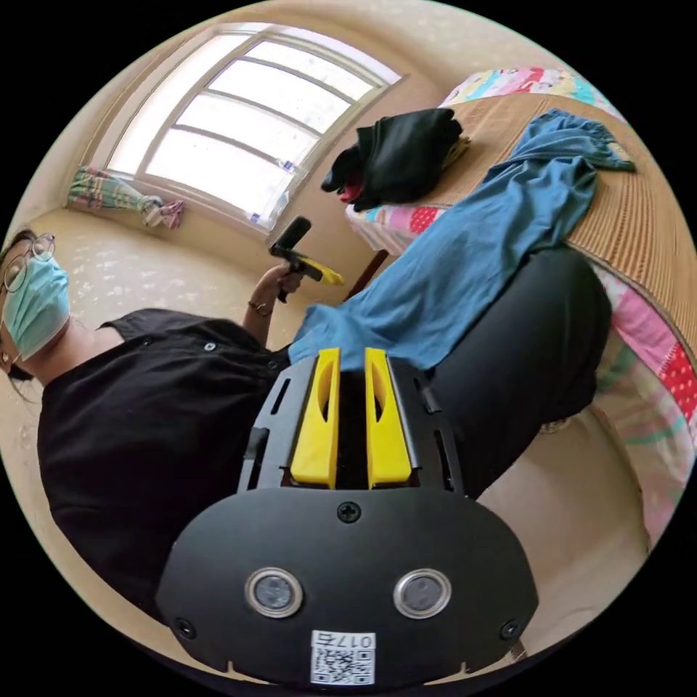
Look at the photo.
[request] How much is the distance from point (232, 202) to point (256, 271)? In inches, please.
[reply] 28.8
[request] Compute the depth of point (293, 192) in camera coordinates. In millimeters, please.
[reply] 1384
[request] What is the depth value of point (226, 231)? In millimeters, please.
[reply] 1402
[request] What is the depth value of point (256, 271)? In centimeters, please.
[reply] 173.4
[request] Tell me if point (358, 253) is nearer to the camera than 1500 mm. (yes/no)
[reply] No
